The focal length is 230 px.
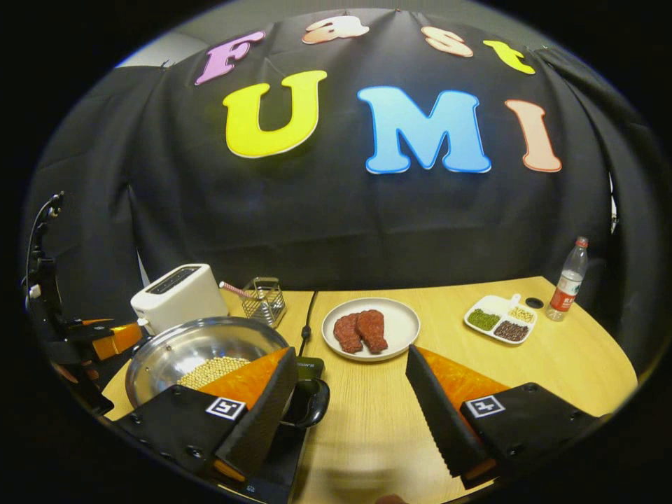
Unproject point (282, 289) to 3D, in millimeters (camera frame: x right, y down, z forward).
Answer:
(-176, 138, 710)

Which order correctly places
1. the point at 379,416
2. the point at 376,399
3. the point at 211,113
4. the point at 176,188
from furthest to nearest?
1. the point at 176,188
2. the point at 211,113
3. the point at 376,399
4. the point at 379,416

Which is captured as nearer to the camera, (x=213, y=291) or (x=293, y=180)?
(x=213, y=291)

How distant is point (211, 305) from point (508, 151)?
936mm

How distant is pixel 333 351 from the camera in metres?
0.405

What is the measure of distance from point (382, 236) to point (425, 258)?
0.481 feet

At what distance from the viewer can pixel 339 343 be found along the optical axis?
0.408 m

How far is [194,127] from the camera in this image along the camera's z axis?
54.1 cm

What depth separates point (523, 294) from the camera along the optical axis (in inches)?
18.24

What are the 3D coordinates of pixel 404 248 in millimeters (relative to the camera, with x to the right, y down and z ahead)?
(192, -13, 604)

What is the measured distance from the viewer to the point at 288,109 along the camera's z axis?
515 mm

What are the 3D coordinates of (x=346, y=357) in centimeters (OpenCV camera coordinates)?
(1.7, 22.7, 38.5)

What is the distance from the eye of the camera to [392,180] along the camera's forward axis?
1.808 ft

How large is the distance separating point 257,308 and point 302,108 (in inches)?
23.76

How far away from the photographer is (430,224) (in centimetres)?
57.1

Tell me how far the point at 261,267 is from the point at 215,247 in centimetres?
18.5

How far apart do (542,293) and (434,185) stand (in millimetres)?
485

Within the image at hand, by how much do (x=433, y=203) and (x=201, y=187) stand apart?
28.01 inches

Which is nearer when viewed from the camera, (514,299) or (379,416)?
(379,416)

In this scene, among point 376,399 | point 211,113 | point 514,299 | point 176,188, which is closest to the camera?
point 376,399

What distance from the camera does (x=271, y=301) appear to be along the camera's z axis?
0.535m

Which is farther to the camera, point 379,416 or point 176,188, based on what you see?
point 176,188

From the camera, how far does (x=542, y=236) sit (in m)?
0.504
